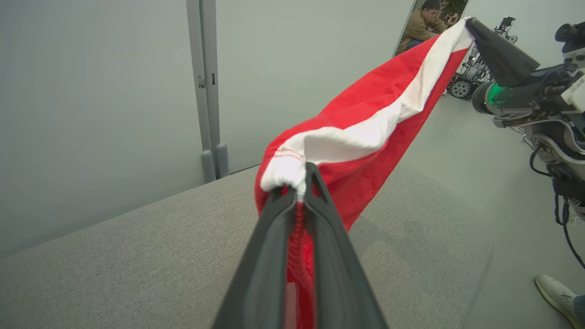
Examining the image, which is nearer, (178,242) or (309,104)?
(178,242)

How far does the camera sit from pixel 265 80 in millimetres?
750

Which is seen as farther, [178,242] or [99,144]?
[99,144]

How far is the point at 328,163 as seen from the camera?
0.110 metres

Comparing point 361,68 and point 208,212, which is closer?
point 208,212

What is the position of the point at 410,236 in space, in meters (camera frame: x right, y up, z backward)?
(0.239, -0.160, -0.443)

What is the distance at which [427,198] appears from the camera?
54.6 cm

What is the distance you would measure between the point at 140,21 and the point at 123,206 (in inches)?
20.63

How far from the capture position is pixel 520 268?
2.710 feet

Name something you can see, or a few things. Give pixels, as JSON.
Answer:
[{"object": "garment", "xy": [365, 119]}, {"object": "shoe", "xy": [555, 293]}]

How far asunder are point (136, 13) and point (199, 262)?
20.18 inches

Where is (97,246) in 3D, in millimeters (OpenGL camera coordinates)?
(-305, -141, -336)

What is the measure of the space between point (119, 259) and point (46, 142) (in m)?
0.375

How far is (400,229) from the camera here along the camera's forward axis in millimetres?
450

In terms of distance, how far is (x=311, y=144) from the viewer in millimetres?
108

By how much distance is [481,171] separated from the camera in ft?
4.474

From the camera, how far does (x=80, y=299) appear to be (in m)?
0.273

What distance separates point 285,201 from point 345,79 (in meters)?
1.027
